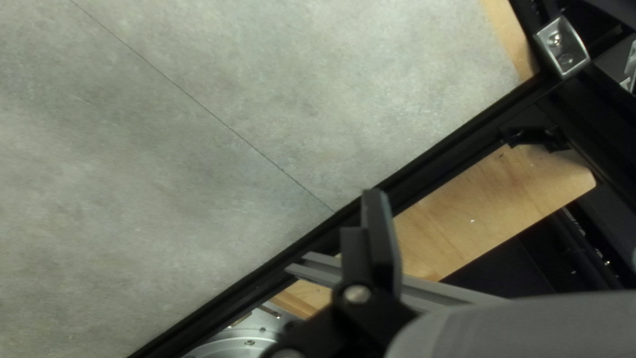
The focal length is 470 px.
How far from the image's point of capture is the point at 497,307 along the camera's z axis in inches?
3.14

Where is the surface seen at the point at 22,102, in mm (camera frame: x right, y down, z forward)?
(-156, -40, 258)

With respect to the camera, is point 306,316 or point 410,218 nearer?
point 410,218

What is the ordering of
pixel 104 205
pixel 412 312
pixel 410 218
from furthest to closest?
pixel 410 218 → pixel 104 205 → pixel 412 312

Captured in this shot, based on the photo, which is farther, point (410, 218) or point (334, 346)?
point (410, 218)

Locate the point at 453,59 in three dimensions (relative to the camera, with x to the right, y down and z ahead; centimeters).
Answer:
(8.2, -7.2, 27.8)

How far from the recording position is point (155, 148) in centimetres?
28.8

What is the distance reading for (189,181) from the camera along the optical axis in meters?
0.308

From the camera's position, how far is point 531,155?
0.342 metres

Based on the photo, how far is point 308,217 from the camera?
13.56 inches

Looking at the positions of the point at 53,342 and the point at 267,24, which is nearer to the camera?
the point at 267,24

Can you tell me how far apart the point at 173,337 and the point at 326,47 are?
28.0cm

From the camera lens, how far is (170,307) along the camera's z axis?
38.5cm

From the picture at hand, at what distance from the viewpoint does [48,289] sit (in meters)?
0.351

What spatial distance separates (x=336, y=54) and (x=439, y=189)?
5.60 inches

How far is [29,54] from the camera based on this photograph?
0.799ft

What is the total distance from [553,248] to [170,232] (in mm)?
399

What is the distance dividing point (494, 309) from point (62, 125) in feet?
0.863

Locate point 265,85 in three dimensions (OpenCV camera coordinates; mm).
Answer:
(-30, -54, 272)

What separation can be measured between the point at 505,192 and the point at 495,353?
0.317 m

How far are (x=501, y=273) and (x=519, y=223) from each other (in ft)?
0.526

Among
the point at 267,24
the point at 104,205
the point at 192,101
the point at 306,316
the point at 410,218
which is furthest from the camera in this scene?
the point at 306,316

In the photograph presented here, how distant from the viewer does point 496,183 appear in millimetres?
356
